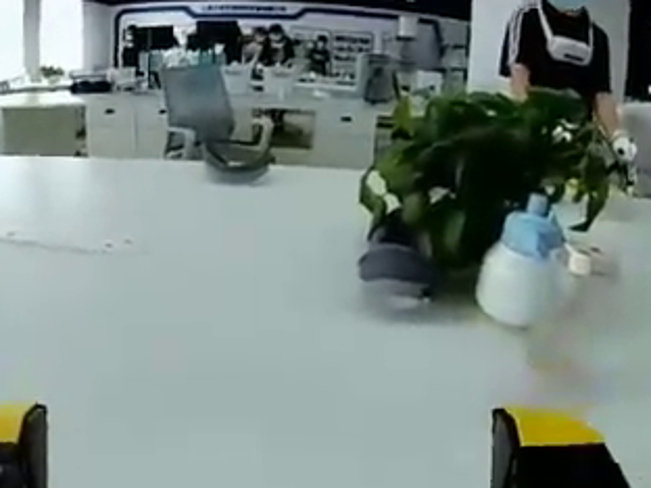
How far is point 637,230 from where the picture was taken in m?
1.013

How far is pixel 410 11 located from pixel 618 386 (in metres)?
5.946

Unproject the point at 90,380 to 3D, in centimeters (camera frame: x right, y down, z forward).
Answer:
(-23.5, 14.5, 39.0)

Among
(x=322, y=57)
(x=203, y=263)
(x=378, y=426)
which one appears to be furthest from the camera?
(x=322, y=57)

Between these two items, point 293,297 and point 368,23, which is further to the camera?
point 368,23

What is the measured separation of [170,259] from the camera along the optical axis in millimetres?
668

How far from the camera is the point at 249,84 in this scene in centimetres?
326.9

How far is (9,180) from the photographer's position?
972mm

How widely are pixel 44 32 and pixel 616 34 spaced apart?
643.5 centimetres

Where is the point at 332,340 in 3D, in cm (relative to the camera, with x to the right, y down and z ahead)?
(1.0, 11.6, 51.7)

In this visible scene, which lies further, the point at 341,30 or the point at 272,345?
the point at 341,30

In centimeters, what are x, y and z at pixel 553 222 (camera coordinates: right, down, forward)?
(29.5, -2.3, 51.2)

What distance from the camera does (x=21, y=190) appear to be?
2.981 feet

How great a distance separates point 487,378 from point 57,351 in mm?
491

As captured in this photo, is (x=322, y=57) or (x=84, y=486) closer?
(x=84, y=486)

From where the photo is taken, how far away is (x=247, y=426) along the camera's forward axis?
0.377 m

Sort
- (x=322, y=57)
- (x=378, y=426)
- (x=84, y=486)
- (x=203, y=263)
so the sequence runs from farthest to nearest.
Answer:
(x=322, y=57), (x=203, y=263), (x=378, y=426), (x=84, y=486)

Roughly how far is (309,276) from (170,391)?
30.8 cm

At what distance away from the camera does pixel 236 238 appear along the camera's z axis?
2.537 ft

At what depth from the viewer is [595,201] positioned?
23.51 inches

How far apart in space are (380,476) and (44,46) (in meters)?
6.510

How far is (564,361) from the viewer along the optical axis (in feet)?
1.624

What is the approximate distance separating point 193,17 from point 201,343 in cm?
603.5
